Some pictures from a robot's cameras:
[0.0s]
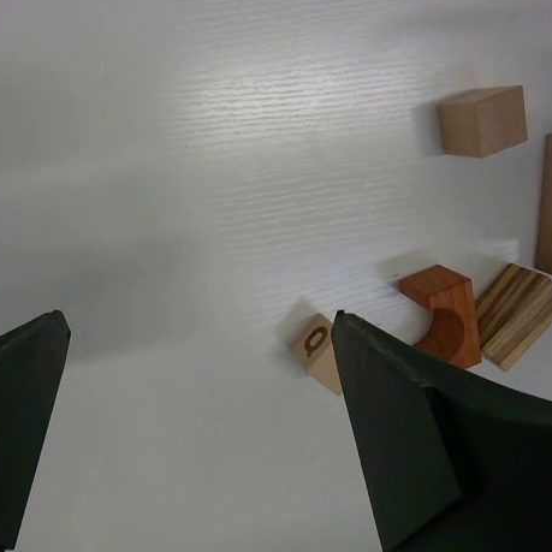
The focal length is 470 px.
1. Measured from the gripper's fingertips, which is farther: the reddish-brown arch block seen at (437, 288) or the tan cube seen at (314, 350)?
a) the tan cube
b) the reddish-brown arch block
b)
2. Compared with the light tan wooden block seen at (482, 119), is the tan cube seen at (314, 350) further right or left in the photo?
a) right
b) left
b)
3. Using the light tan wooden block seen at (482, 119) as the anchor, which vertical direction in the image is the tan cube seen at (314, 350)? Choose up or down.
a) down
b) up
a)
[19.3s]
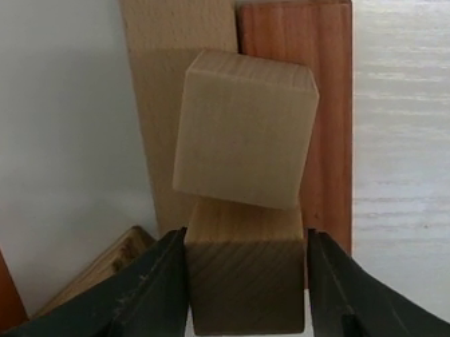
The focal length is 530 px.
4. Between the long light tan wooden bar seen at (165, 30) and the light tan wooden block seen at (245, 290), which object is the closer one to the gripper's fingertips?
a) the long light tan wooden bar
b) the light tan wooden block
b)
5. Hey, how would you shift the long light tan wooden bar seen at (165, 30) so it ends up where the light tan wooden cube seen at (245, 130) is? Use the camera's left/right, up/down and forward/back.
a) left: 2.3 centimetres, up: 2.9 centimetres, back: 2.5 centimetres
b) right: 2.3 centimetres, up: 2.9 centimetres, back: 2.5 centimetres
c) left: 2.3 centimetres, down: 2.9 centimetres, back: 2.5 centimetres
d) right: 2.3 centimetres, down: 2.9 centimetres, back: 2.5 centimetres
d)
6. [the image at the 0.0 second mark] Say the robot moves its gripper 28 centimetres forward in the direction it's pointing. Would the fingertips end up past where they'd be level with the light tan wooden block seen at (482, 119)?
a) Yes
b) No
a)
